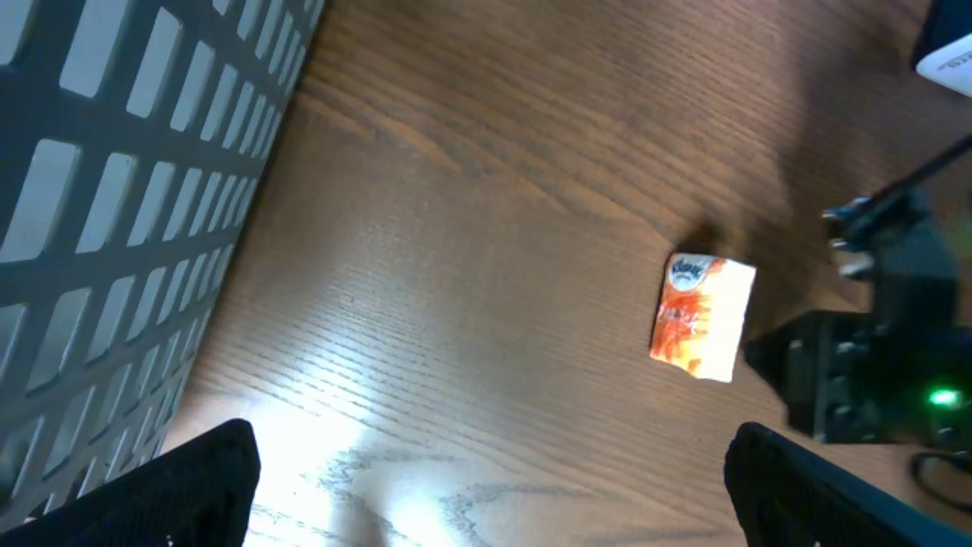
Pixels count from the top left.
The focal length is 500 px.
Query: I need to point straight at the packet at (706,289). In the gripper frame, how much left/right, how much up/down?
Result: 13.7 centimetres right / 7.2 centimetres down
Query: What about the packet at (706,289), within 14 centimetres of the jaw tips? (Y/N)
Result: N
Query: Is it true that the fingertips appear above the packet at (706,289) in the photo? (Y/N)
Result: N
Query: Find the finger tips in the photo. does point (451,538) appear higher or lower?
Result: lower
